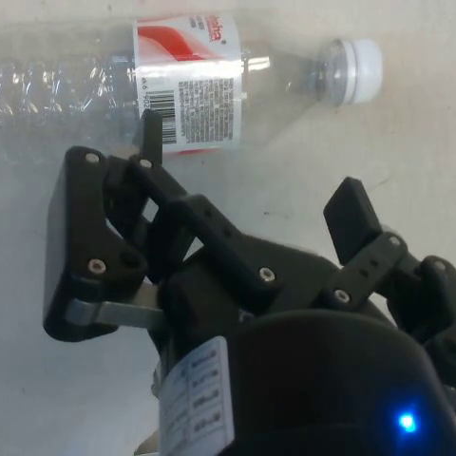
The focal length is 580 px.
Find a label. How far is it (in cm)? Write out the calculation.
Pixel: (189, 85)
Endpoints: (137, 87), (242, 79)
Size in pixels = sqrt((242 - 137)^2 + (87 - 79)^2) = 105 px
Real size: about 4.8 cm
Depth = focal length * real size / size in pixels = 580 * 4.8 / 105 = 26.5 cm
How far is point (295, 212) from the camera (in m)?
0.388
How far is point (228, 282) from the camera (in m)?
0.138
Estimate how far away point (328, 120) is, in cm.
34.8
